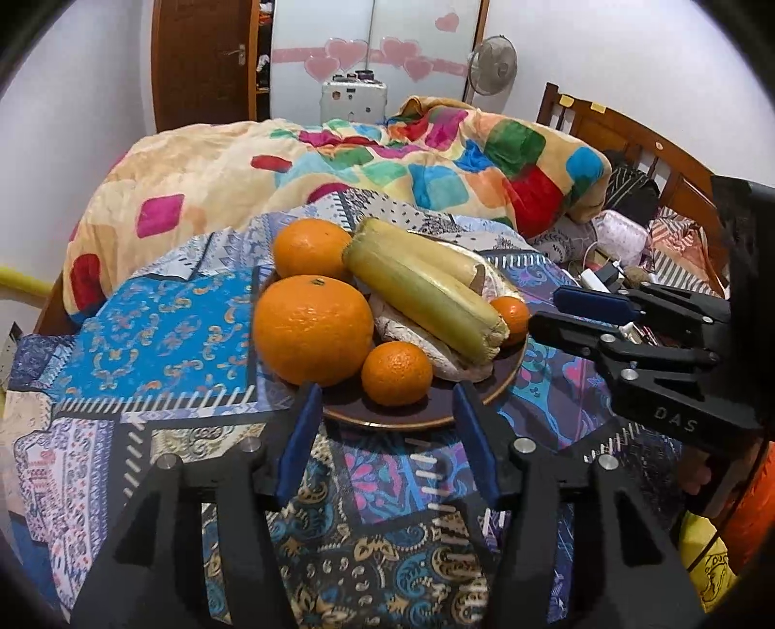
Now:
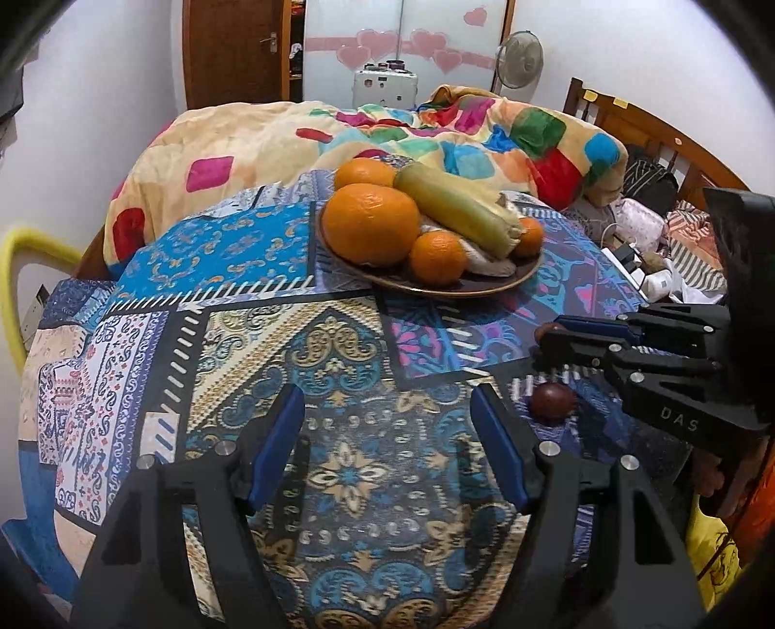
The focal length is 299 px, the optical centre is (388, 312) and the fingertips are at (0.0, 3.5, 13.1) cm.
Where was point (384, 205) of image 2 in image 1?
[319, 326]
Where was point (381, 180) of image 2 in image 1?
[328, 257]
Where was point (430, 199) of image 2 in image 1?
[388, 285]
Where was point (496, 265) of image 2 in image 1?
[470, 372]
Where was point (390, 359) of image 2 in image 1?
[343, 501]
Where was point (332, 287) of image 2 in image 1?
[275, 402]
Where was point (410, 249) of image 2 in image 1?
[360, 370]
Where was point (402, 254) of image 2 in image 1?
[352, 371]
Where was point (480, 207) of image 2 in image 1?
[451, 302]
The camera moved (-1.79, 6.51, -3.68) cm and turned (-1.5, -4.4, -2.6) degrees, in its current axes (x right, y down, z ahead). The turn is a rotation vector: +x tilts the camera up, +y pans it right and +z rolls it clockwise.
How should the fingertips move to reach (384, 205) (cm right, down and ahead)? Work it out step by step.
In image 1: (319, 326)
Lens distortion: small
Corrected for the turn = (319, 326) rotated by (1.5, 4.4, 2.6) degrees = (342, 315)
Disparity in y = 315 - 205 = 110 px
Pixels from centre = 315 - 312 = 3 px
Depth = (focal length * move down - pixels from centre * move ahead) / disparity = (299 * 6.51 - 3 * (-3.68)) / 110 = (1946.49 - (-11.04)) / 110 = 1957.53 / 110 = 17.8 cm
Right of the camera ≈ -0.2 cm
Down from the camera ≈ -6.6 cm
Offset = (right, down, depth) - fingertips = (-0.2, -6.6, 17.8) - (0.0, 3.5, 13.1) = (-0.2, -10.1, 4.7) cm
If I closed now, would that point be between the fingertips? no
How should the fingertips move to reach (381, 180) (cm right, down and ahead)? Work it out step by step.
In image 1: (328, 257)
Lens distortion: too large to triangulate
Depth by eye ≈ 23.6 cm
Right of the camera ≈ -0.5 cm
Down from the camera ≈ -11.2 cm
Offset = (right, down, depth) - fingertips = (-0.5, -11.2, 23.6) - (0.0, 3.5, 13.1) = (-0.5, -14.7, 10.5) cm
If I closed now, would that point be between the fingertips? no
